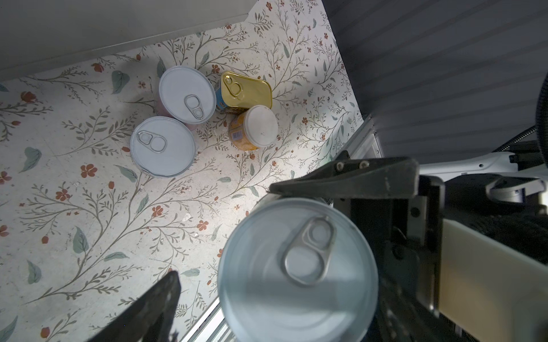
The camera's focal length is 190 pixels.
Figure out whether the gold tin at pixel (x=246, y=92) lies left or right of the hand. left
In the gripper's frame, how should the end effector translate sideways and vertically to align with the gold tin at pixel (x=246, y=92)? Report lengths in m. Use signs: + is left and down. (0.044, -0.052)
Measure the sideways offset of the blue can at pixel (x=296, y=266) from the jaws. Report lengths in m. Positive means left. -0.012
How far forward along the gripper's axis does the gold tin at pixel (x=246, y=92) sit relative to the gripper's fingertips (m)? 0.298
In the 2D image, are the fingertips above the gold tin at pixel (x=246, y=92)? no
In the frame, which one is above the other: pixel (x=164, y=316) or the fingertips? the fingertips
